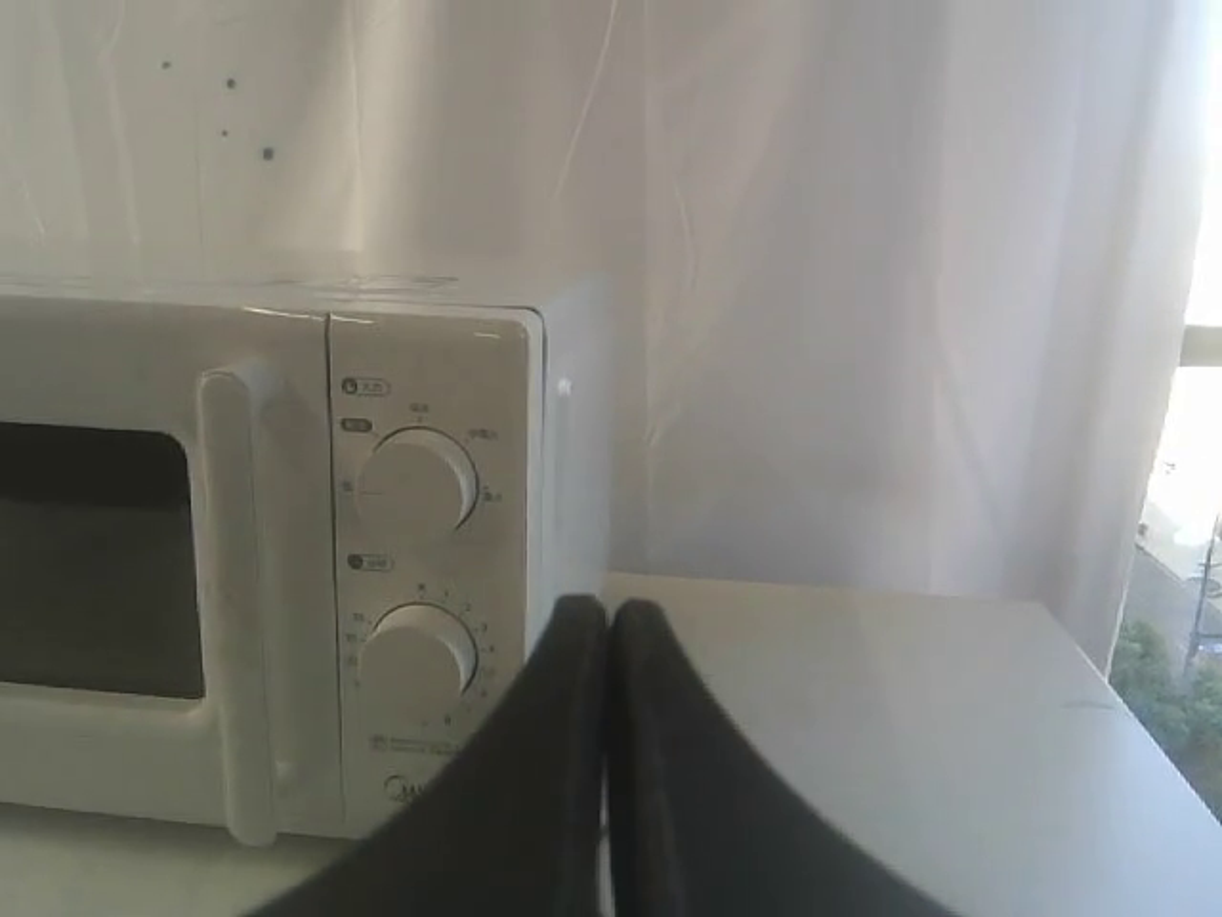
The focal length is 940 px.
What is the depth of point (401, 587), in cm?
38.1
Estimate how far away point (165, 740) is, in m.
0.421
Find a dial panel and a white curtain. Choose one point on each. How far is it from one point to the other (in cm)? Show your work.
Dial panel: at (424, 574), depth: about 37.8 cm
White curtain: at (862, 285), depth: about 73.7 cm
Offset in the image plane: about 31.9 cm
Depth offset = 73.7 - 37.8 = 35.9 cm
Total distance = sqrt(offset in the image plane^2 + depth offset^2) = sqrt(31.9^2 + 35.9^2) = 48.0 cm
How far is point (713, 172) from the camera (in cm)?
73.2
